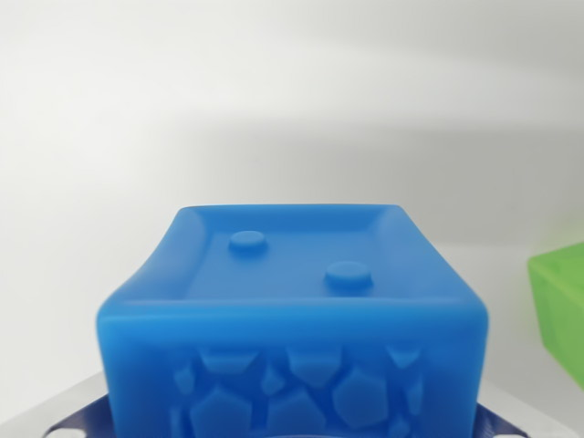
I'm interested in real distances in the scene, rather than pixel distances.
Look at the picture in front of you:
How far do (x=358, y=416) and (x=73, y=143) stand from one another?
7.96 inches

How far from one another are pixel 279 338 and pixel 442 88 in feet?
0.590

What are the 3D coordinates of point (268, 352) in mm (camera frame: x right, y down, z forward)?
(-5, 20, 68)

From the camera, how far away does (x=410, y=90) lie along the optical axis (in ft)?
0.704

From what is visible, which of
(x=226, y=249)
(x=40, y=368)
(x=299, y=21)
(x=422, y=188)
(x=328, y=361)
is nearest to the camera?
(x=328, y=361)

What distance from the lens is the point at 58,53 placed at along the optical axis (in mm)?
211

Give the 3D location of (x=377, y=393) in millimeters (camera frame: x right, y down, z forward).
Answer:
(12, 27, 71)

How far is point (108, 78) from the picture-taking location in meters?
0.214

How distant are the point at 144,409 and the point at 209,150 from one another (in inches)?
6.50

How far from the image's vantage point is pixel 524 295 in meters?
0.244

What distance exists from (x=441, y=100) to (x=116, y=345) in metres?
0.190

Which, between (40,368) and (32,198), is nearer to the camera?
(32,198)

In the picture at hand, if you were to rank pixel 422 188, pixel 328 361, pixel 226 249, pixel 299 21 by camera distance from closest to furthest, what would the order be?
pixel 328 361 < pixel 226 249 < pixel 299 21 < pixel 422 188

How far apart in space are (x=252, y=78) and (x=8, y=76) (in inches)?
4.41

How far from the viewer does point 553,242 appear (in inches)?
9.27

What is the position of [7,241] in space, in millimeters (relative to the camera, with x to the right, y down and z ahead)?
(-149, 11, 237)

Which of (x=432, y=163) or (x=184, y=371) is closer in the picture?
(x=184, y=371)

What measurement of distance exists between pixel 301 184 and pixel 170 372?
165 mm

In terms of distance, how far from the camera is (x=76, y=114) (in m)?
0.219

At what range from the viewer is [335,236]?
0.328 ft

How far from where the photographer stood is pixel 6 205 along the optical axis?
0.761 feet

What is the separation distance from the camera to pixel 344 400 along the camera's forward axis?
0.072 m

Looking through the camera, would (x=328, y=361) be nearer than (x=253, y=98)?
Yes
